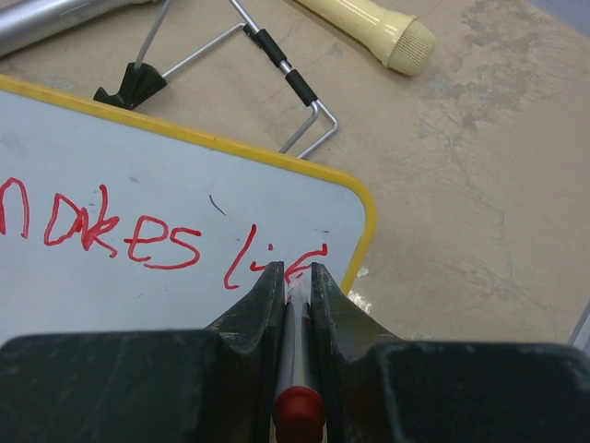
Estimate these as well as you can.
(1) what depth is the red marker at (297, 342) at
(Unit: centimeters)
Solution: Depth: 9.6 cm.
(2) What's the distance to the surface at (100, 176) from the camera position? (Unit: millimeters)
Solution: Somewhere near 181 mm.
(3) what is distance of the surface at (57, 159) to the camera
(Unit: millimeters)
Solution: The depth is 177 mm.
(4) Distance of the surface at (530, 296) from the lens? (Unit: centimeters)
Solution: Its depth is about 32.6 cm.
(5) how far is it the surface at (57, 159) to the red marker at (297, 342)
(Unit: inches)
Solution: That's roughly 6.2 in.
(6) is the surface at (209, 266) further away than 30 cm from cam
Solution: No
